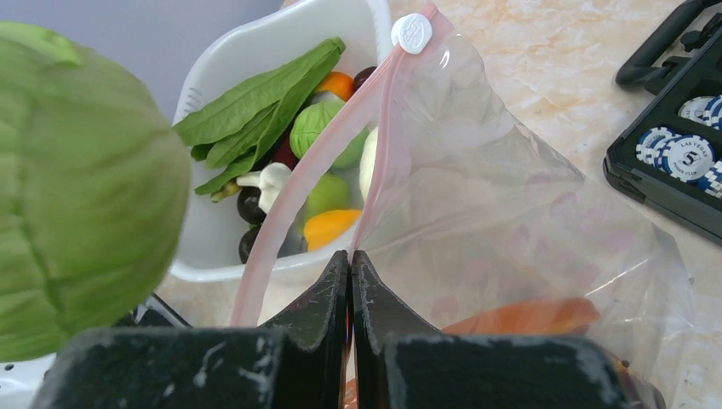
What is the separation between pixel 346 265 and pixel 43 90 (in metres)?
0.10

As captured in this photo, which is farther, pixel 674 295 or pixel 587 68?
pixel 587 68

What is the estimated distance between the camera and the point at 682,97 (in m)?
0.33

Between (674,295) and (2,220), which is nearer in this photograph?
(2,220)

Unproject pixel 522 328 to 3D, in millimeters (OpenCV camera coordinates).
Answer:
(136, 102, 308)

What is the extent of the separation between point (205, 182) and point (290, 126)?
0.13 m

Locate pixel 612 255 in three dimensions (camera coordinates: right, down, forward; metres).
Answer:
(0.235, 0.045, 0.341)

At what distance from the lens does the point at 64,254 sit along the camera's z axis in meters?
0.09

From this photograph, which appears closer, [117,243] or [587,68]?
[117,243]

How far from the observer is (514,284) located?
332 mm

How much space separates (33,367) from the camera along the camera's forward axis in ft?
1.17

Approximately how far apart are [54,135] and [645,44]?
0.51 m

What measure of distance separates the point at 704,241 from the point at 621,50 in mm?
230

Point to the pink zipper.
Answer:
[300, 200]

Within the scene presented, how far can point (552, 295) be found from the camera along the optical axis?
331mm

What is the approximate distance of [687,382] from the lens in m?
0.29

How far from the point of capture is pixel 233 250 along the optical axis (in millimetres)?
466

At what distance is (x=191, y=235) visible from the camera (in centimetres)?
42.2
